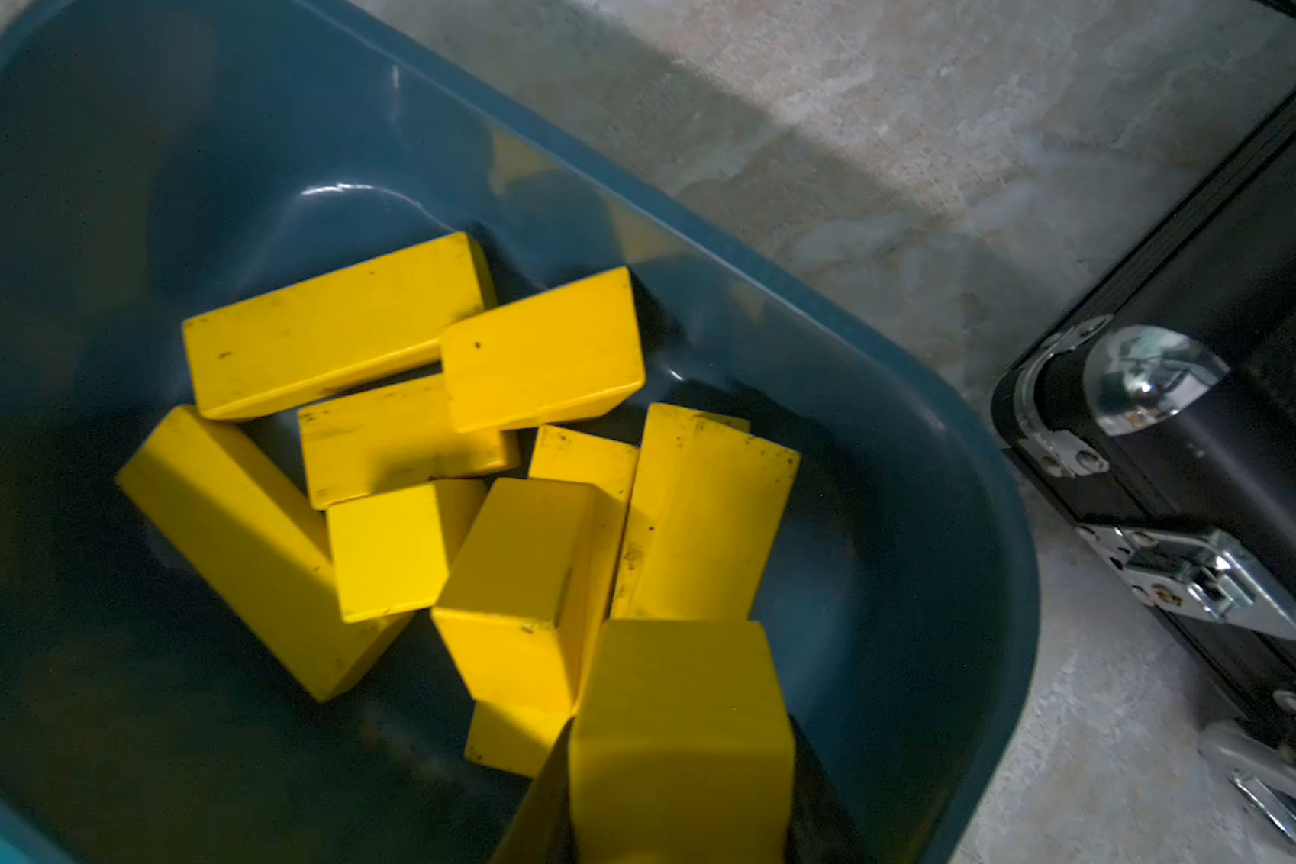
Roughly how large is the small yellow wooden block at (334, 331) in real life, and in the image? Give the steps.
True size: about 9.1 cm
Edges: (192, 378), (489, 282)
Size in the image = sqrt((489 - 192)^2 + (378 - 282)^2) = 312 px
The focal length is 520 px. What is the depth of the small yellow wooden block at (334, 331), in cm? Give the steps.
Distance = focal length * true size / size in the image = 520 * 9.1 / 312 = 15.2 cm
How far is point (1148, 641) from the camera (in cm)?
15.4
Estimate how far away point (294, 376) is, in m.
0.147
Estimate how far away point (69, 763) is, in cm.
10.5
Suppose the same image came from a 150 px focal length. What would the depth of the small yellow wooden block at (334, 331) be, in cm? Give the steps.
Distance = focal length * true size / size in the image = 150 * 9.1 / 312 = 4.4 cm
